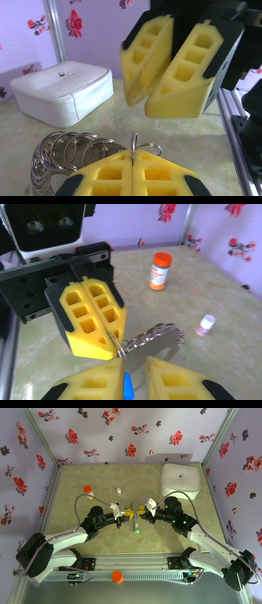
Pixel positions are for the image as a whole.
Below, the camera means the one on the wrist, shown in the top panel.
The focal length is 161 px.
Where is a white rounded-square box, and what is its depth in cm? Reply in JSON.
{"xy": [61, 88], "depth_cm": 43.5}
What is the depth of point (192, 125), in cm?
44.0
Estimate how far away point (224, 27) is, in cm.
9.3
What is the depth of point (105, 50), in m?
0.734
